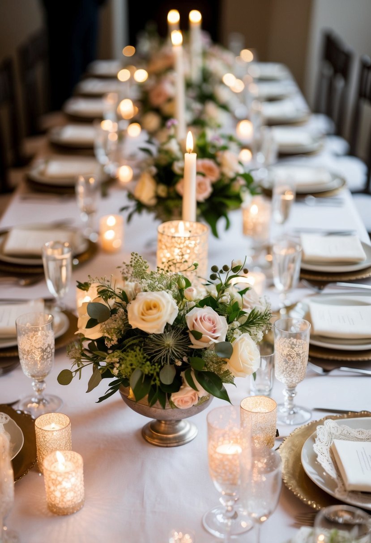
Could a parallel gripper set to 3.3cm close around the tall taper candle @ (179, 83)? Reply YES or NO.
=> YES.
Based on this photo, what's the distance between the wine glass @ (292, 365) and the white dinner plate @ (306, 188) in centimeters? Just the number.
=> 106
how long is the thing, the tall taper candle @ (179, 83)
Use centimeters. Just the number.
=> 27
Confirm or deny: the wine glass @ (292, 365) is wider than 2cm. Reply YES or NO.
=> YES.
